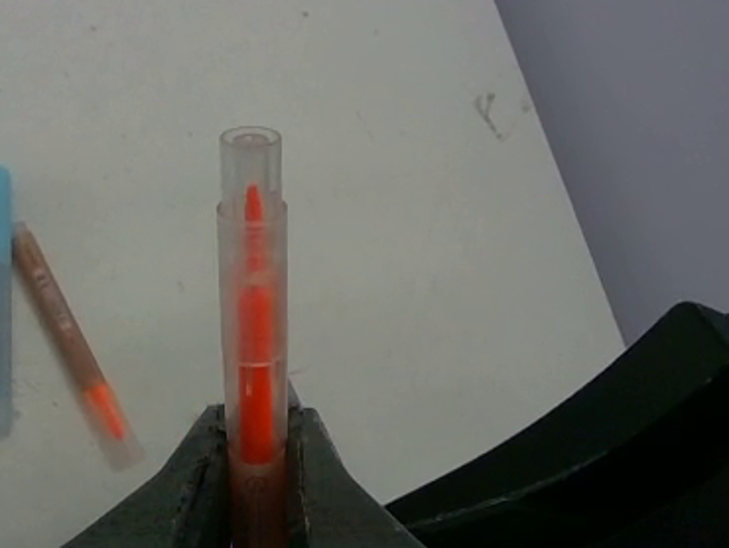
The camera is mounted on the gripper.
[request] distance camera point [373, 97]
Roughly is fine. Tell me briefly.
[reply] 57 centimeters.
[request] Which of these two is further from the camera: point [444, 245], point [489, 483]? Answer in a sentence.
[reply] Point [444, 245] is the more distant one.
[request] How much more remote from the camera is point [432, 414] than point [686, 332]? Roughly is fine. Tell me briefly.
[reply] 36 centimeters more distance.
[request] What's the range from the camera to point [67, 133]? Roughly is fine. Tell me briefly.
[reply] About 38 centimeters from the camera.
